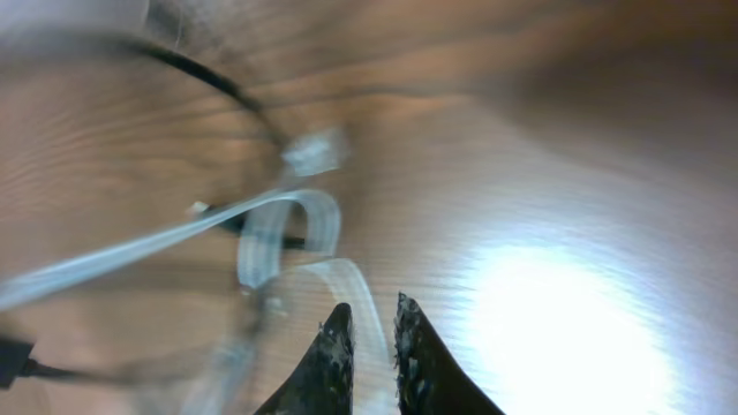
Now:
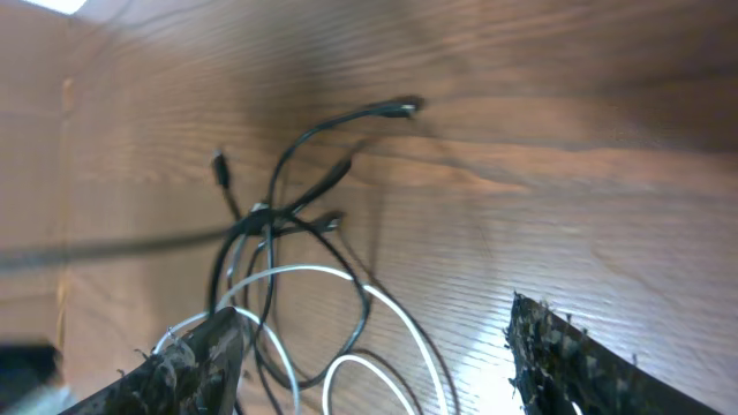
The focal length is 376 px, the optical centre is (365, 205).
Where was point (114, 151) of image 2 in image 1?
[16, 186]
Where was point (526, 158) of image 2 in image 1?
[453, 57]
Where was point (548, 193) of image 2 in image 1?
[488, 93]
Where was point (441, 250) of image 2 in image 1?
[385, 197]
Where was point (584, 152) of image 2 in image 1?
[519, 29]
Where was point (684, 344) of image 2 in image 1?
[682, 229]
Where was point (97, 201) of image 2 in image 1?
[20, 245]
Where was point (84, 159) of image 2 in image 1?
out of view
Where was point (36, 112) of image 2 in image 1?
out of view
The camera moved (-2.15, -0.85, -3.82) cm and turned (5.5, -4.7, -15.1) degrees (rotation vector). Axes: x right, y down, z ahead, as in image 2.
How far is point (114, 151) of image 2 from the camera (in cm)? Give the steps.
In image 1: (16, 186)
Lens distortion: small
Corrected for the turn = (16, 186) rotated by (-5.5, 4.7, 15.1) degrees = (83, 142)
Disparity in x = 83 - 114 = -31 px
Pixels from centre = 83 - 365 = -282 px
Depth = (focal length * move right - pixels from centre * move ahead) / disparity = (376 * (-2.15) - (-282) * (-3.82)) / (-31) = (-808.4 - 1077.24) / (-31) = -1885.64 / (-31) = 60.8 cm
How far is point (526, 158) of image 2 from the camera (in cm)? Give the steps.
In image 1: (453, 57)
Lens distortion: small
Corrected for the turn = (453, 57) rotated by (-5.5, 4.7, 15.1) degrees = (514, 125)
Disparity in y = 125 - 158 = -33 px
Pixels from centre = 125 - 205 = -80 px
Depth = (focal length * move down - pixels from centre * move ahead) / disparity = (376 * (-0.85) - (-80) * (-3.82)) / (-33) = (-319.6 - 305.6) / (-33) = -625.2 / (-33) = 18.9 cm
